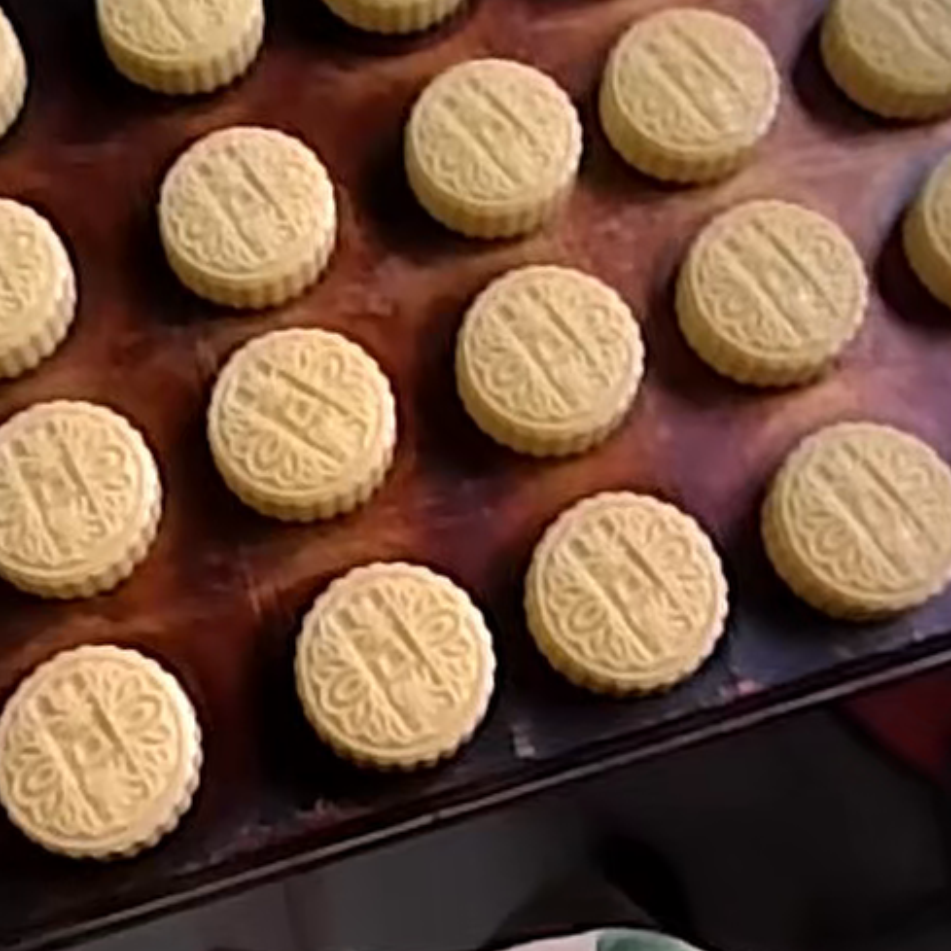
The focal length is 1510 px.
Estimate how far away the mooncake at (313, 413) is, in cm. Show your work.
Edge pixels: (301, 328), (301, 523)
Actual span: about 7.1 cm
Span in pixels = 523 - 328 = 195 px
Distance = focal length * actual span / span in pixels = 1510 * 7.1 / 195 = 55.0 cm
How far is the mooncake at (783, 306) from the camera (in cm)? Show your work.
Edge pixels: (673, 293), (870, 293)
Actual span: about 7.4 cm
Span in pixels = 870 - 673 = 197 px
Distance = focal length * actual span / span in pixels = 1510 * 7.4 / 197 = 56.7 cm
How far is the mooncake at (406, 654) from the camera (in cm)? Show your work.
Edge pixels: (390, 562), (390, 773)
Actual span: about 7.2 cm
Span in pixels = 773 - 562 = 211 px
Distance = focal length * actual span / span in pixels = 1510 * 7.2 / 211 = 51.5 cm
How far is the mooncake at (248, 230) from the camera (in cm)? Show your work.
Edge pixels: (247, 126), (247, 312)
Actual span: about 7.2 cm
Span in pixels = 312 - 126 = 186 px
Distance = focal length * actual span / span in pixels = 1510 * 7.2 / 186 = 58.5 cm
